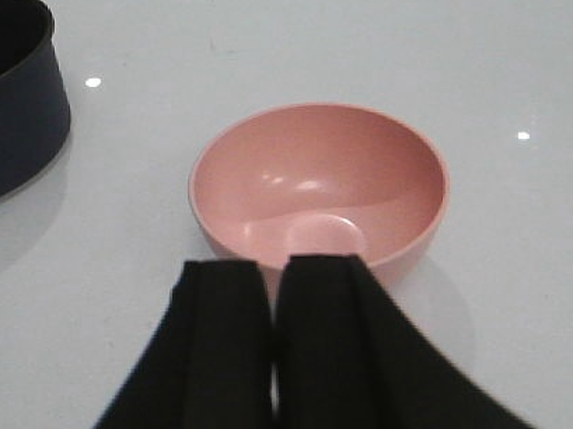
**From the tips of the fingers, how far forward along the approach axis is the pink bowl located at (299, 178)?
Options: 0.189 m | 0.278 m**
0.278 m

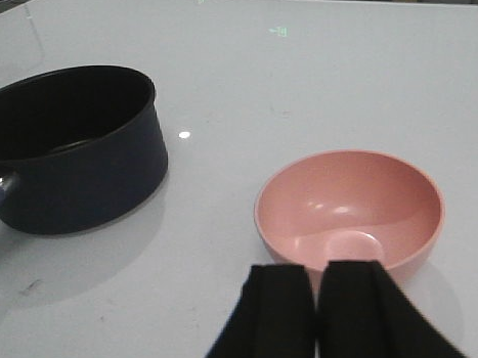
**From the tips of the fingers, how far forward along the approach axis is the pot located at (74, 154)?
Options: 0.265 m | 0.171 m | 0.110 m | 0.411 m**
0.265 m

